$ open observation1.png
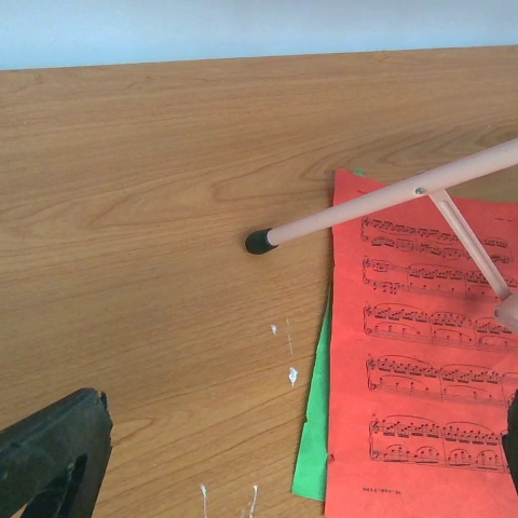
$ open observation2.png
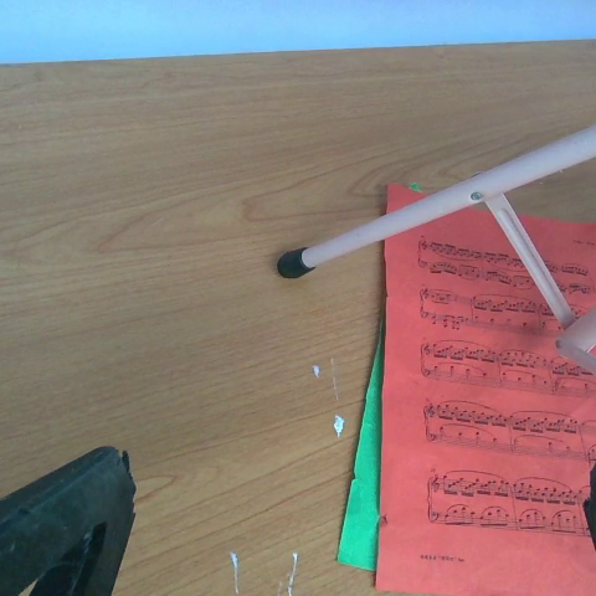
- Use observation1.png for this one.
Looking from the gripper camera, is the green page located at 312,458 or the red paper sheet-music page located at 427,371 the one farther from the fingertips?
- the red paper sheet-music page
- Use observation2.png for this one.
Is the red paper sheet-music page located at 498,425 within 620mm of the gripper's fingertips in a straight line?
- yes
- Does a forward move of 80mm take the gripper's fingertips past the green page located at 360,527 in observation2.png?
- no
